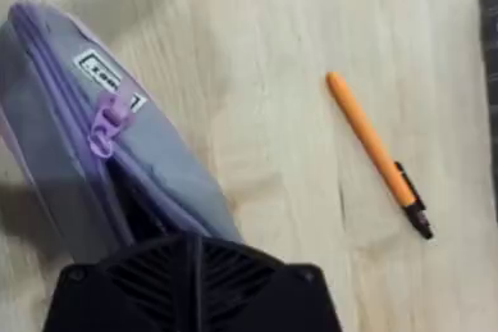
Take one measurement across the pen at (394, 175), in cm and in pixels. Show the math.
Actual span ≈ 14.7 cm
Endpoints: (330, 72), (432, 236)
Span in the image = √((432 - 330)² + (236 - 72)²) = 193 px
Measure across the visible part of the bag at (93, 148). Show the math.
Actual span ≈ 7.8 cm
Endpoints: (37, 193), (153, 103)
Span in the image = √((153 - 37)² + (193 - 103)²) = 147 px
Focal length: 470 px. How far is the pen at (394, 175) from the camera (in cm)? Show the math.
Distance from the camera = focal length × actual span / span in the image = 470 × 14.7 / 193 = 35.8 cm
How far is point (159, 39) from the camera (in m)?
0.297
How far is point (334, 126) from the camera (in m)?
0.334
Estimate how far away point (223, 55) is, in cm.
30.9
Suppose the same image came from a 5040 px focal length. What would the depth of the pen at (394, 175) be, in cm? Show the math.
Distance from the camera = focal length × actual span / span in the image = 5040 × 14.7 / 193 = 383.9 cm
